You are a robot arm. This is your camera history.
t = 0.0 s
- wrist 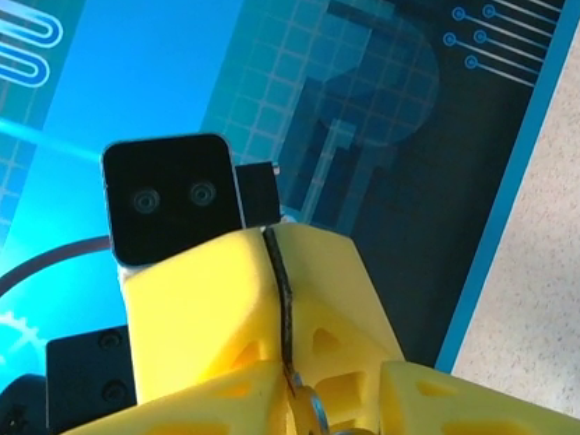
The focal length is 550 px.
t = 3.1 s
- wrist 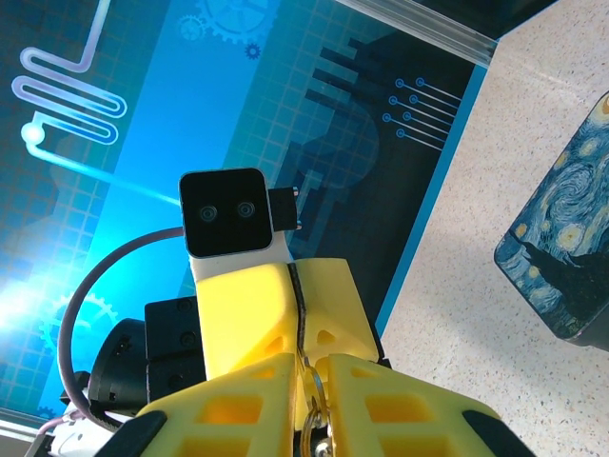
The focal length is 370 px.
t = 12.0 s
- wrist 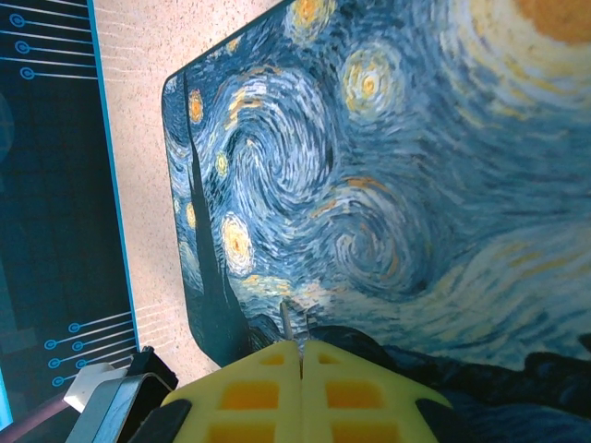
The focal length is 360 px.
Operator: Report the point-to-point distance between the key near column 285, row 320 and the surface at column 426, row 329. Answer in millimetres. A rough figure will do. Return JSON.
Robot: {"result_mm": 48}
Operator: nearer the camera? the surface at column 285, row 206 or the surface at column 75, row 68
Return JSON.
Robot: {"result": "surface at column 285, row 206"}
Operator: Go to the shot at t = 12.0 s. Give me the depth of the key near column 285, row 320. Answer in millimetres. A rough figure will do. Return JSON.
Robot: {"result_mm": 110}
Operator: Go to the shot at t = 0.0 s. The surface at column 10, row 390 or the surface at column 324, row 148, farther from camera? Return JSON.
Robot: {"result": "surface at column 324, row 148"}
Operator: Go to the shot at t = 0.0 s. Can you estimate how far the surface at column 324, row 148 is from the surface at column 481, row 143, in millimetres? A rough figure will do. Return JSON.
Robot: {"result_mm": 219}
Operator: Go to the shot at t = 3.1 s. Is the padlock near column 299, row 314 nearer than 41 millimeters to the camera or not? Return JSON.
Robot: {"result": false}
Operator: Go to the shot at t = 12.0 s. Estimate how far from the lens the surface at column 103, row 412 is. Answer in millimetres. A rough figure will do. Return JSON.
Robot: {"result_mm": 127}
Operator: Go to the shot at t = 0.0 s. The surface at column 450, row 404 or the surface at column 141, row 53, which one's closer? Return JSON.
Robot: {"result": "surface at column 450, row 404"}
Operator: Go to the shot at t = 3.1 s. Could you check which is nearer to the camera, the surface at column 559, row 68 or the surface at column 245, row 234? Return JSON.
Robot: {"result": "surface at column 245, row 234"}
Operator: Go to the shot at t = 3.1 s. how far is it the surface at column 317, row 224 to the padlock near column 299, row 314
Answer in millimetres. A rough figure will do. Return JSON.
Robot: {"result_mm": 684}
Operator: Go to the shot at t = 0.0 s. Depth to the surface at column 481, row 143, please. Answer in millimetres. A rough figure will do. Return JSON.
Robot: {"result_mm": 743}
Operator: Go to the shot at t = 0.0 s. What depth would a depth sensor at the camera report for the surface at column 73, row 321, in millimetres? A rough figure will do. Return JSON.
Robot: {"result_mm": 751}
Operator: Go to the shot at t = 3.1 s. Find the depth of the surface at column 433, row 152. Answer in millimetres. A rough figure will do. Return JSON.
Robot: {"result_mm": 783}
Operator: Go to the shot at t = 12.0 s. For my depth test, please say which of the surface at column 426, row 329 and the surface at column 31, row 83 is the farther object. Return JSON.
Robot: {"result": "surface at column 31, row 83"}
